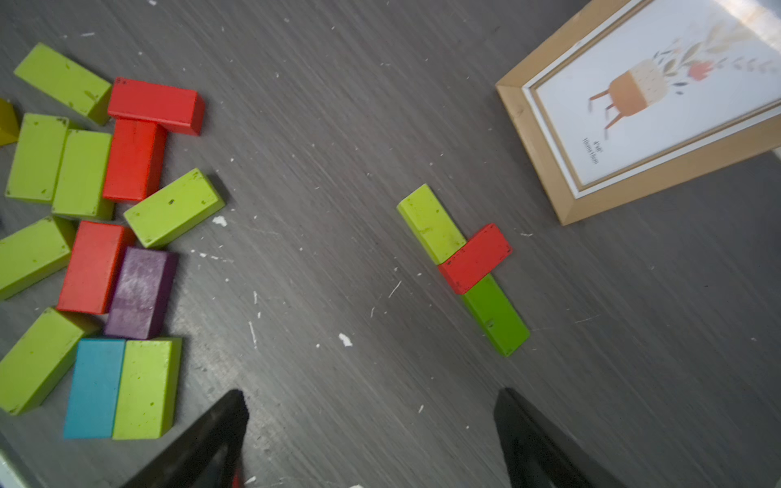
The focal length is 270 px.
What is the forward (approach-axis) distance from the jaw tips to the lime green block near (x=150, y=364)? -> I'd say 74 millimeters.
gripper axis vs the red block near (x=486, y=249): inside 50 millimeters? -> No
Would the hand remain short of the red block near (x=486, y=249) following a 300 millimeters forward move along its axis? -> No
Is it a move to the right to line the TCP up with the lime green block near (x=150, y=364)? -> No
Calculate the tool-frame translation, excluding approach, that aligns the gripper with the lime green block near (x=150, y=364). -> The gripper should go 161 millimeters to the left and 69 millimeters down.
